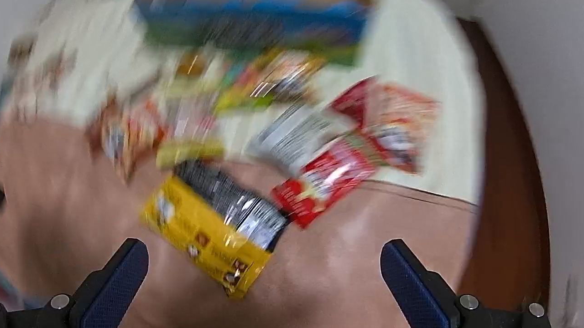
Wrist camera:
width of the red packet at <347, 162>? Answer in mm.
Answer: 55 millimetres
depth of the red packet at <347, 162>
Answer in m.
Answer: 0.321 metres
